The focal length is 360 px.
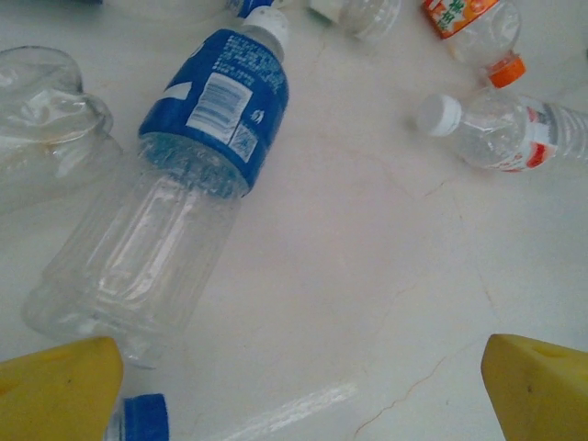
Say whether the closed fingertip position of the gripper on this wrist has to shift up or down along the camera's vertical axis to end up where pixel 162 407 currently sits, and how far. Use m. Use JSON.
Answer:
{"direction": "down", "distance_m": 0.047}

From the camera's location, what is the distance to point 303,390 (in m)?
0.22

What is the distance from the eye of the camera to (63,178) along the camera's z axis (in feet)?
0.51

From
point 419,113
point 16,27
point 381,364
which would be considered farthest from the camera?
point 419,113

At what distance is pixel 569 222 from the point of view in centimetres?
40.0

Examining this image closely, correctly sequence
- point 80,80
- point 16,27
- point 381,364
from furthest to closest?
point 381,364
point 16,27
point 80,80

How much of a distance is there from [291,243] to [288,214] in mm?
20

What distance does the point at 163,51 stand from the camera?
0.743 feet

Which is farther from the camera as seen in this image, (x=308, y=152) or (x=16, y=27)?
(x=308, y=152)

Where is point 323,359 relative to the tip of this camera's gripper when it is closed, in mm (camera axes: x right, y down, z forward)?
(18, 56, 141)

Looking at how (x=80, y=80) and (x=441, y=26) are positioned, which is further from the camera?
(x=441, y=26)

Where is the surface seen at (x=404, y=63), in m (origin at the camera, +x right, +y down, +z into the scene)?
(0.100, -0.142, 0.327)

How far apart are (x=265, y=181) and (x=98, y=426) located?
0.17 meters

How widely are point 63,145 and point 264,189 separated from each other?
11.9 centimetres

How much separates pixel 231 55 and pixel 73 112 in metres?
0.08

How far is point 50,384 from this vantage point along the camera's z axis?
0.07m

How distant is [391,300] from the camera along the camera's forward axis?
26.8 cm

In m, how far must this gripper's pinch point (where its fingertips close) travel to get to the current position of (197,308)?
0.13

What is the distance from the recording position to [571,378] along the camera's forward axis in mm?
66

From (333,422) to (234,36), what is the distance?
234mm

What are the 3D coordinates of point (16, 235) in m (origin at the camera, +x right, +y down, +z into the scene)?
(-0.136, 0.008, 0.174)

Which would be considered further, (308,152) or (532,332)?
(532,332)

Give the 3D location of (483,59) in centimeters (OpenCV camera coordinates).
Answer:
(18.3, -15.6, 34.6)

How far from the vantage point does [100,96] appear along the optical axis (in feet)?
0.67

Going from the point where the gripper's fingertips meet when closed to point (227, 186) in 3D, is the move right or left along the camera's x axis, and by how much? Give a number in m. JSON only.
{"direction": "left", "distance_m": 0.036}

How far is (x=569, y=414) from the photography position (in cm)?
6.5
